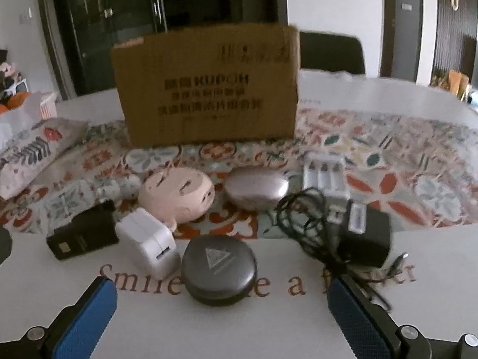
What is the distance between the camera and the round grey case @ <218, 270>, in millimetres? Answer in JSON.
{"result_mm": 167}

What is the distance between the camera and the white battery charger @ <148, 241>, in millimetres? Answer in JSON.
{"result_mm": 169}

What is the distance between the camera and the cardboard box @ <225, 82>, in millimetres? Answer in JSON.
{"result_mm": 275}

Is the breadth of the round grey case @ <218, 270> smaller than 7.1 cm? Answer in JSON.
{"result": true}

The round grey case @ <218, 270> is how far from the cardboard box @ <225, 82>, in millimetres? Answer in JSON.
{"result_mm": 213}

